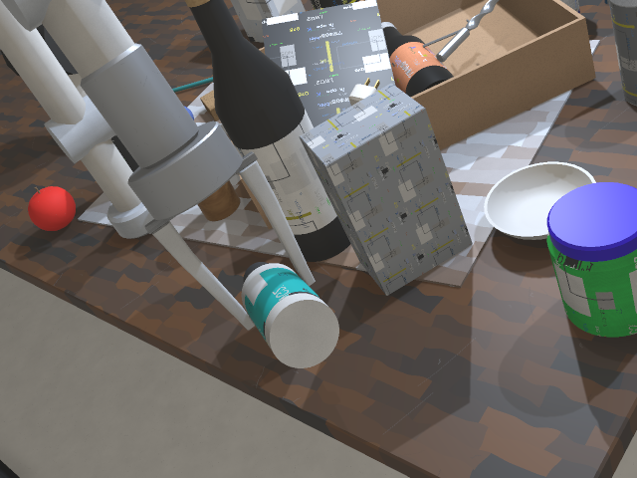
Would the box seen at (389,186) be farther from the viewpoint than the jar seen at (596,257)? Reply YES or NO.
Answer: YES
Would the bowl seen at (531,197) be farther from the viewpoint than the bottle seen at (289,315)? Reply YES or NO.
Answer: YES
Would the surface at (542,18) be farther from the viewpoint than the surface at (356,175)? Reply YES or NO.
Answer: YES
